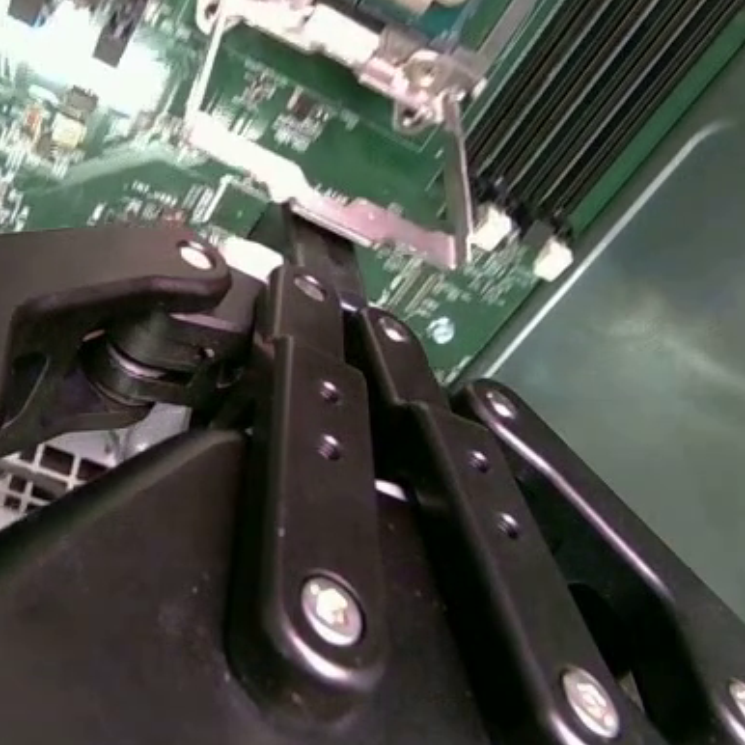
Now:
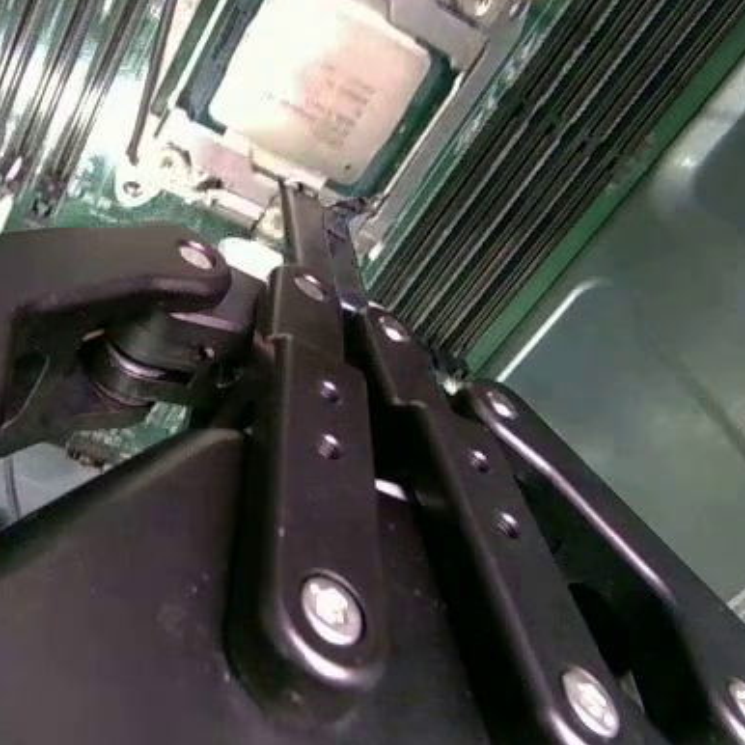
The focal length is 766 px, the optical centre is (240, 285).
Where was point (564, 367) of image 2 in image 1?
[686, 216]
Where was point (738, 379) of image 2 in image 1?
out of view
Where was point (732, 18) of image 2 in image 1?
out of view
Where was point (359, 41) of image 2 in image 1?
out of view
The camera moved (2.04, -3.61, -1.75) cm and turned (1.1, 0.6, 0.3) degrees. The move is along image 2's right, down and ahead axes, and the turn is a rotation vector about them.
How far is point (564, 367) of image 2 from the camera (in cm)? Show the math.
Match in image 1: (686, 216)
Lens distortion: small
Corrected for the turn = (686, 216) rotated by (-1.1, -0.6, -0.3) degrees = (674, 229)
Disparity in y = 229 − 367 = -138 px
Pixels from centre = 229 − 285 = -56 px
Depth = (focal length × move down − pixels from centre × move ahead) ÷ disparity = (766 × (-3.61) − (-56) × (-1.75)) ÷ (-138) = (-2765.26 − 98) ÷ (-138) = -2863.26 ÷ (-138) = 20.7 cm
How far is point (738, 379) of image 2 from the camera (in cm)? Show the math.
Match in image 1: out of view, so can't triangulate
Depth by eye ≈ 15.7 cm
